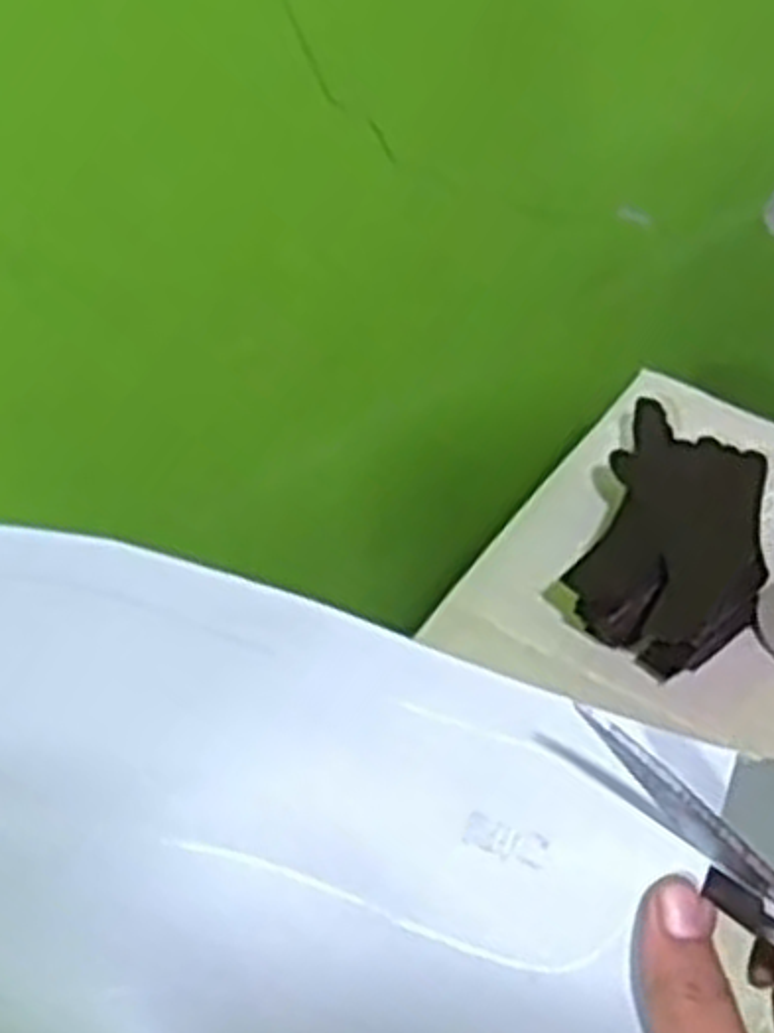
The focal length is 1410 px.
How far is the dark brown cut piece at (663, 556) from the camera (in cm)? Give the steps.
Opposite edges: (750, 450), (657, 681)
Physical span ≈ 16.5 cm
Span in pixels = √((750 - 657)² + (681 - 450)²) = 249 px
Distance = focal length × physical span / span in pixels = 1410 × 16.5 / 249 = 93.4 cm
